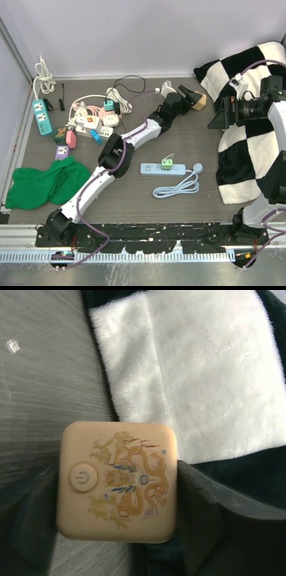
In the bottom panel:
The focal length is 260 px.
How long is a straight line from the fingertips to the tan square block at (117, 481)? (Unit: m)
0.036
